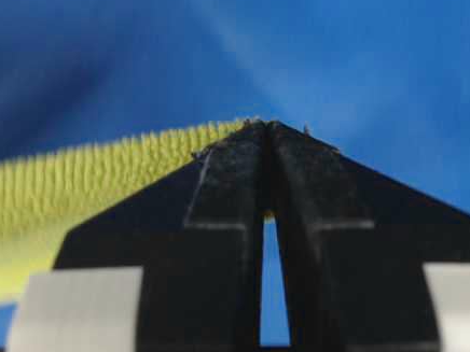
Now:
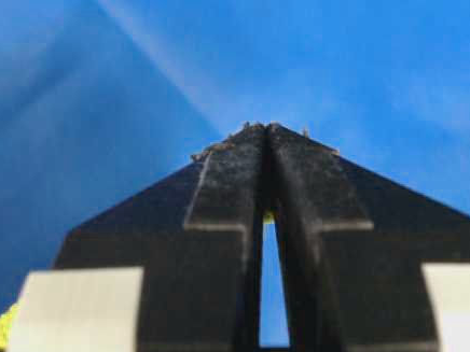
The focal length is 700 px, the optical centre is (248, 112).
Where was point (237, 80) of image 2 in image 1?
[310, 46]
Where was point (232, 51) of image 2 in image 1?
[306, 16]
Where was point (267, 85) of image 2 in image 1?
[340, 52]
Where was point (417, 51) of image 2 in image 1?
out of view
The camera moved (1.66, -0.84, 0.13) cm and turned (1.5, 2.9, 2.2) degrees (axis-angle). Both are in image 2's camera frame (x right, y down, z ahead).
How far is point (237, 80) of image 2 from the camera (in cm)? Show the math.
Same point in image 1: (310, 46)
Lens distortion: small
With the camera's turn undone = (310, 46) rotated by (-1.5, -2.9, -2.2) degrees = (272, 63)
Shift in x = 272 - 237 = 35 px
Pixels from centre = 272 - 248 = 24 px
Depth = (focal length * move right - pixels from centre * move ahead) / shift = (700 * 1.66 - 24 * 0.13) / 35 = (1162 - 3.12) / 35 = 1158.88 / 35 = 33.1 cm
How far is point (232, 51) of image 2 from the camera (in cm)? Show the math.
Same point in image 1: (306, 16)
Lens distortion: small
With the camera's turn undone = (306, 16) rotated by (-1.5, -2.9, -2.2) degrees = (267, 33)
Shift in x = 267 - 232 = 35 px
Pixels from centre = 267 - 248 = 19 px
Depth = (focal length * move right - pixels from centre * move ahead) / shift = (700 * 1.66 - 19 * 0.13) / 35 = (1162 - 2.47) / 35 = 1159.53 / 35 = 33.1 cm
